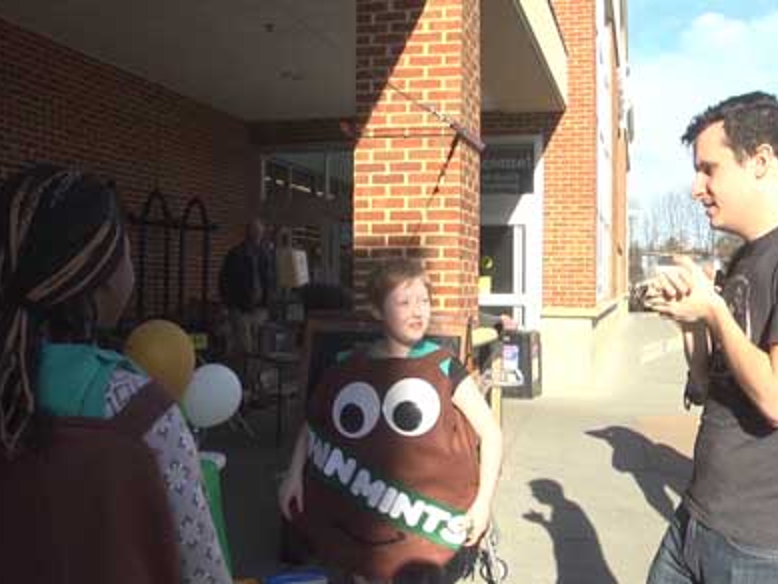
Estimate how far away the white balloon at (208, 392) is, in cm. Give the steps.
Edge pixels: (211, 363), (211, 427)
Real size: about 23.0 cm
Size in the image = 427 - 363 = 64 px
Focal length: about 890 px
Depth = focal length * real size / size in the image = 890 * 23.0 / 64 = 319.8 cm
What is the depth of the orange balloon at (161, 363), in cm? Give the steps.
Edge pixels: (132, 330), (190, 381)
Real size: about 23.8 cm
Size in the image = sqrt((190 - 132)^2 + (381 - 330)^2) = 77 px
Depth = focal length * real size / size in the image = 890 * 23.8 / 77 = 275.1 cm
